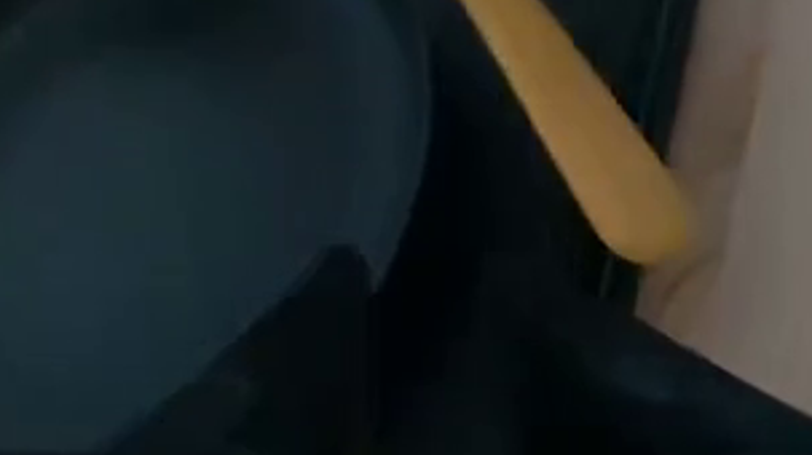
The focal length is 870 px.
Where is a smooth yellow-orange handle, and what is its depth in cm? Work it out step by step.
Pixel: (612, 167)
Edge pixels: (513, 86), (575, 49)
Span in the image = √((575 − 513)² + (86 − 49)²) = 72 px
Physical span ≈ 1.6 cm
Depth = focal length × physical span ÷ span in the image = 870 × 1.6 ÷ 72 = 19.3 cm
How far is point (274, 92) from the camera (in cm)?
33.6
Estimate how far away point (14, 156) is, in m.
0.363
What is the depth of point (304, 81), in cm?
33.3
